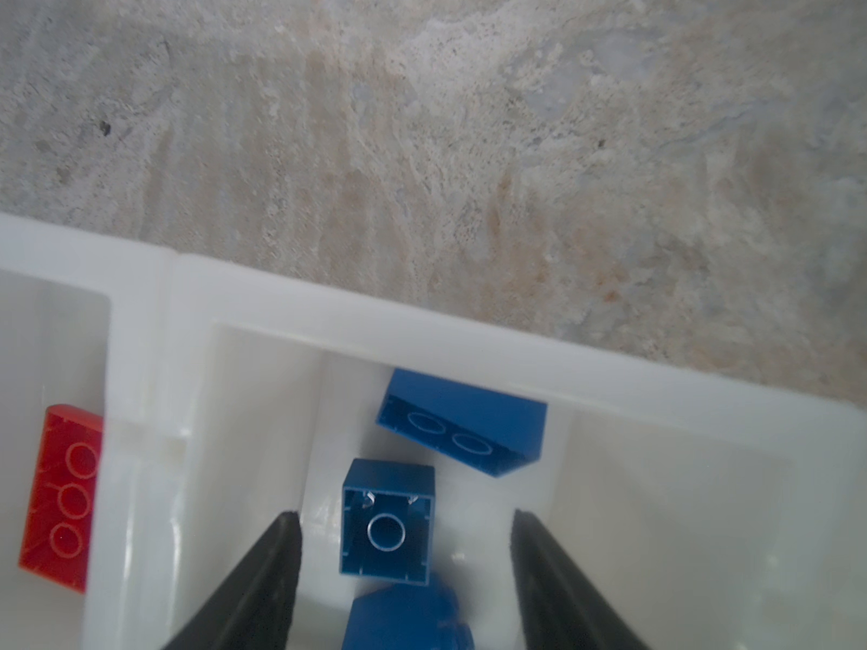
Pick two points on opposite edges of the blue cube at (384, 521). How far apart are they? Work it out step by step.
Real size ≈ 3.2 cm
Opposite edges: (342, 518), (432, 525)
Size in pixels = sqrt((432 - 342)^2 + (525 - 518)^2) = 90 px
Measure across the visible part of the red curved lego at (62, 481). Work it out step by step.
Real size ≈ 6.7 cm
Opposite edges: (51, 579), (71, 406)
Size in pixels = sqrt((71 - 51)^2 + (579 - 406)^2) = 174 px
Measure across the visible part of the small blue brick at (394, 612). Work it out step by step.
Real size ≈ 4.3 cm
Opposite edges: (350, 612), (458, 612)
Size in pixels = 458 - 350 = 108 px
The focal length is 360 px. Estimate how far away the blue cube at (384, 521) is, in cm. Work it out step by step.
Distance from the camera = focal length * real size / size in pixels = 360 * 3.2 / 90 = 12.8 cm
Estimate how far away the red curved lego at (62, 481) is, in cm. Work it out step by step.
Distance from the camera = focal length * real size / size in pixels = 360 * 6.7 / 174 = 13.9 cm
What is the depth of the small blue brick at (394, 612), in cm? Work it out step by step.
Distance from the camera = focal length * real size / size in pixels = 360 * 4.3 / 108 = 14.3 cm
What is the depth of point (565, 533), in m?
0.133
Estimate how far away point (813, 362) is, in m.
0.130
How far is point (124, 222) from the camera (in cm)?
14.9
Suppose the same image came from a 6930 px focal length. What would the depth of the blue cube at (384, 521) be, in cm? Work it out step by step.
Distance from the camera = focal length * real size / size in pixels = 6930 * 3.2 / 90 = 246.4 cm
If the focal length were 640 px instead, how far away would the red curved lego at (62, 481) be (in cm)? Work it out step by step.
Distance from the camera = focal length * real size / size in pixels = 640 * 6.7 / 174 = 24.6 cm
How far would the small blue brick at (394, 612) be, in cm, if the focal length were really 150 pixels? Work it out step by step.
Distance from the camera = focal length * real size / size in pixels = 150 * 4.3 / 108 = 6.0 cm
